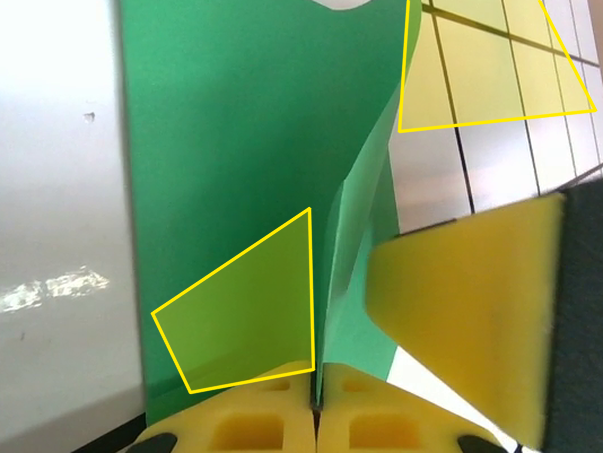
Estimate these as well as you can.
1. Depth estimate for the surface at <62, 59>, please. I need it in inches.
3.1
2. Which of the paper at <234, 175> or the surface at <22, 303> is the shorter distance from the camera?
surface at <22, 303>
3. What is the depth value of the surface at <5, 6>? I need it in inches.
2.9
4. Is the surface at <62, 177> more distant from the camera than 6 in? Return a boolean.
false
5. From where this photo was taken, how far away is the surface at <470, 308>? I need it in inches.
2.7
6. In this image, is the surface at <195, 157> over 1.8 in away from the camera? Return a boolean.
true
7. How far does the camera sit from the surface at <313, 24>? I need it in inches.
4.9
